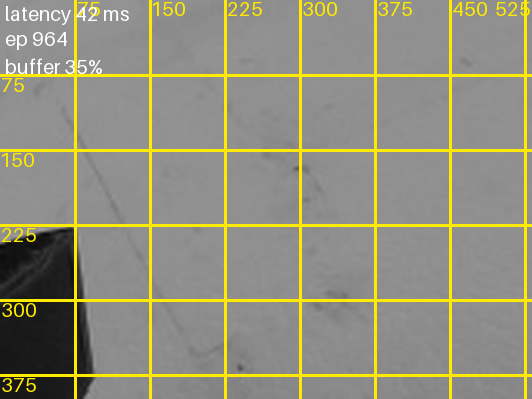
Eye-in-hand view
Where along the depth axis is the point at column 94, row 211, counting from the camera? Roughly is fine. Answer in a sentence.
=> Looking through the camera, the point at column 94, row 211 is about 229 millimetres away.
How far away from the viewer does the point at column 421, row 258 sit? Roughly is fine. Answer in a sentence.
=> The distance between the camera and the point at column 421, row 258 comes out to 200 millimetres.
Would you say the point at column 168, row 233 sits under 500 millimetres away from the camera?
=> Yep.
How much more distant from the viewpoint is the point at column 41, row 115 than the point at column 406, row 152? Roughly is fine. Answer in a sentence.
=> Relative to the point at column 406, row 152, the point at column 41, row 115 is further back by 36 millimetres.
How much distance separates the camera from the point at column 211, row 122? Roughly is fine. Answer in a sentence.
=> The estimated depth of the point at column 211, row 122 from the camera is 253 millimetres.
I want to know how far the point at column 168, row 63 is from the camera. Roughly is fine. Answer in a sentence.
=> Relative to the camera, the point at column 168, row 63 sits at a depth of 280 millimetres.
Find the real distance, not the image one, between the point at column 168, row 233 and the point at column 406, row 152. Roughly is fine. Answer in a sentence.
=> The distance of the point at column 168, row 233 from the point at column 406, row 152 is about 85 millimetres.
